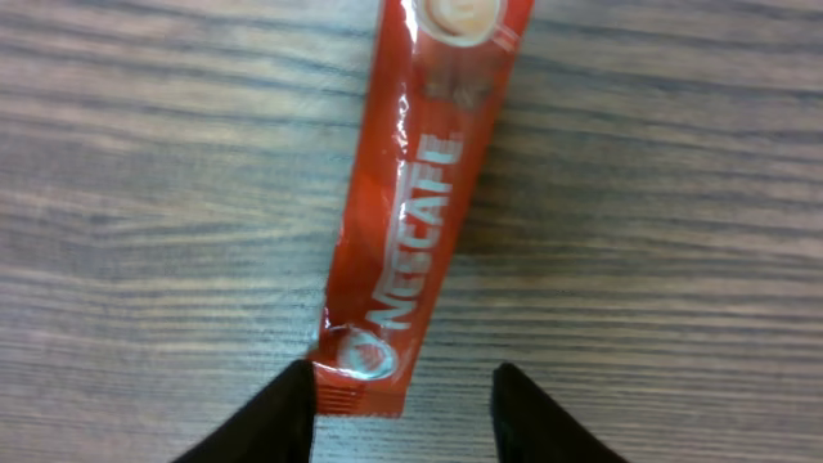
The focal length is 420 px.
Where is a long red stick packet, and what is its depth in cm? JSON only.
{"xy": [450, 39], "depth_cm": 7.6}
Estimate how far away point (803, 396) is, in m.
0.119
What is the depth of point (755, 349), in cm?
11.4
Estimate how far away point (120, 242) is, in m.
0.112
